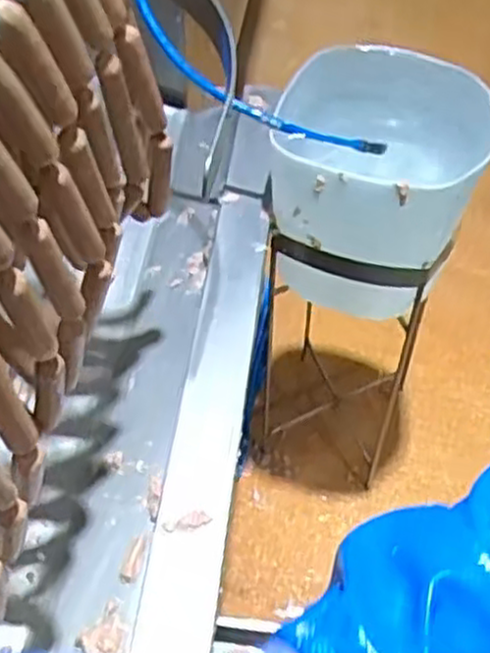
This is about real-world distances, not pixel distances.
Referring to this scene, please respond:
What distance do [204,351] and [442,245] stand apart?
1.136ft

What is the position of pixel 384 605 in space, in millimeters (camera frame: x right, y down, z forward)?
(59, 117, 322)

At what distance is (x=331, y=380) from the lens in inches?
62.55

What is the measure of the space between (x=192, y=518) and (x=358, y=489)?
0.806 meters

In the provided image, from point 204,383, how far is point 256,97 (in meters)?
0.537

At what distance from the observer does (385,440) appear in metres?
1.550

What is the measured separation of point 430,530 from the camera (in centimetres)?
34.8

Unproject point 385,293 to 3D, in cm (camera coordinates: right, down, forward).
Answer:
(19.5, -4.6, 106.8)

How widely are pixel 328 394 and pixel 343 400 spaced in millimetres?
32

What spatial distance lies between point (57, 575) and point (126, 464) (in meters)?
0.133

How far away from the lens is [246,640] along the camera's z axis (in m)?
1.356

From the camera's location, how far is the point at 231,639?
1.347m

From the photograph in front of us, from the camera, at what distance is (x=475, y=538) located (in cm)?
33.5

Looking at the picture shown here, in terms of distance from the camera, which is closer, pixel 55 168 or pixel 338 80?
pixel 55 168

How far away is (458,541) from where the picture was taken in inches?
13.25

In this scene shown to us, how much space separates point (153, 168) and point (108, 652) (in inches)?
18.42

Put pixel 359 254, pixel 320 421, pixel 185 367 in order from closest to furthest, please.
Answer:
pixel 185 367, pixel 359 254, pixel 320 421

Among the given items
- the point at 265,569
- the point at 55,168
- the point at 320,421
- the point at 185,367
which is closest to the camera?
the point at 55,168

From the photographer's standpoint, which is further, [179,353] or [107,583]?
[179,353]

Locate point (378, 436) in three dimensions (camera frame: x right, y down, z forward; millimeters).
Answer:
(269, 222, 1549)

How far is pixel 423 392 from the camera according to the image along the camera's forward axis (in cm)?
159.9

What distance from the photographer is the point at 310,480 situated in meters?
1.514

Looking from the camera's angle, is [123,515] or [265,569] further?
[265,569]
